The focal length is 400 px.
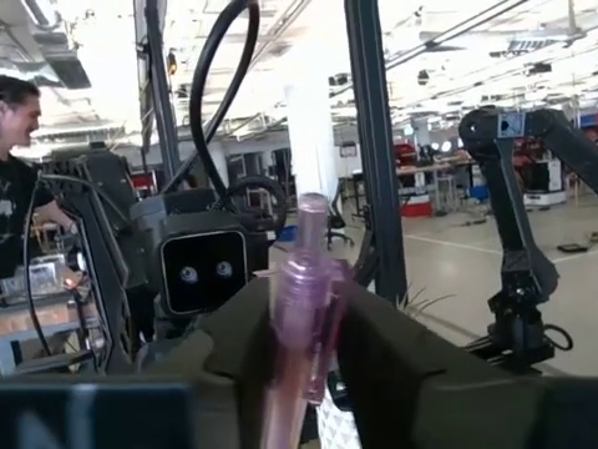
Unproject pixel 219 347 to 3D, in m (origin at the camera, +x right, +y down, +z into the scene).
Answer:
(-0.013, 0.020, 0.066)

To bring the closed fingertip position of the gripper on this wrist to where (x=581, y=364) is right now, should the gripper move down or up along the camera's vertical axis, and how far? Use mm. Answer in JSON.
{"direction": "down", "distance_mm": 671}

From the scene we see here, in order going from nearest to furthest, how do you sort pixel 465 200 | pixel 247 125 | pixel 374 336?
pixel 374 336 → pixel 247 125 → pixel 465 200

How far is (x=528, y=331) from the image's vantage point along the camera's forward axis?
2.137ft

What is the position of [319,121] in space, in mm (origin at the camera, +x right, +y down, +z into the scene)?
(221, -1148, 4551)

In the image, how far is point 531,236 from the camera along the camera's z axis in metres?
0.639

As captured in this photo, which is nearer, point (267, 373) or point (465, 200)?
point (267, 373)

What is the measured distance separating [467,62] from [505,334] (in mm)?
5473

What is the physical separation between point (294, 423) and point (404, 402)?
3.5cm

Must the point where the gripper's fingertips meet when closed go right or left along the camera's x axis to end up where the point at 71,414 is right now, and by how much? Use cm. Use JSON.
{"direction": "left", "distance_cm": 2.1}

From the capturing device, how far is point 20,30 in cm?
397.6

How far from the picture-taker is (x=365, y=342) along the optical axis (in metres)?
0.076

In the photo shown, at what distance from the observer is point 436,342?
0.070m

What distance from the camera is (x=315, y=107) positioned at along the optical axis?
4.553 metres

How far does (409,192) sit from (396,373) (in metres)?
5.874

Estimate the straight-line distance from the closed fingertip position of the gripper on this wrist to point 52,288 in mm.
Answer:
1723

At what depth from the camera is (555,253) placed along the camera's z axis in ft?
12.537

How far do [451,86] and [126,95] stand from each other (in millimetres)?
4137

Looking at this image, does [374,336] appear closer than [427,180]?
Yes

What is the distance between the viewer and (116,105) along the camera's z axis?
482.5 cm

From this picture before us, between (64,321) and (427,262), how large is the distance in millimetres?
3319

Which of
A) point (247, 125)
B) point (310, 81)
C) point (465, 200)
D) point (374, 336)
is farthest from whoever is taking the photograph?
point (465, 200)

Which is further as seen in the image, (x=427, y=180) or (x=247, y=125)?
(x=427, y=180)

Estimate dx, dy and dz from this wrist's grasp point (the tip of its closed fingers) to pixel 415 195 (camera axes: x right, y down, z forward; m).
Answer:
(1.603, -0.426, 5.624)

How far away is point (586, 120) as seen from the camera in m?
5.172

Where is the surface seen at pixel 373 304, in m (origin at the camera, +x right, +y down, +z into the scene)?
(0.015, 0.017, 0.086)

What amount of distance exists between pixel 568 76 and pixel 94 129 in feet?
19.635
